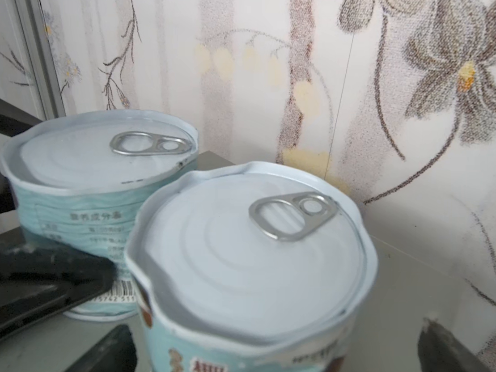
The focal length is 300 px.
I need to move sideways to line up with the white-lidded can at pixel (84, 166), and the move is 7 cm to the left.
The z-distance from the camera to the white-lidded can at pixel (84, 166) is 12 cm.
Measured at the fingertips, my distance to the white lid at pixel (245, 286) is 3 cm.
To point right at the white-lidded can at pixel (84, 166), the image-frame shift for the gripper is up.
